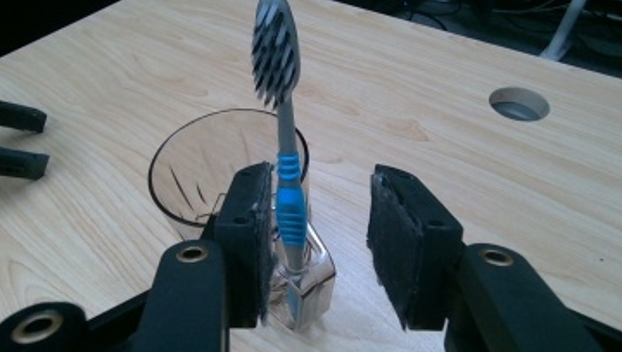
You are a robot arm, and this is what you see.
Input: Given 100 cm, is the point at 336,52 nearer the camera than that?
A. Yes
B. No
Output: A
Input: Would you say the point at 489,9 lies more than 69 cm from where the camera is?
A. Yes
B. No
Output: A
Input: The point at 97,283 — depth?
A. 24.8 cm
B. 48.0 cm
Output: A
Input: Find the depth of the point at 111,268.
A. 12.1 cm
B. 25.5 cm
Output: B
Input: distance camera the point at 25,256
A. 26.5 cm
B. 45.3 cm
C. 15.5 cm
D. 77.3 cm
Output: A
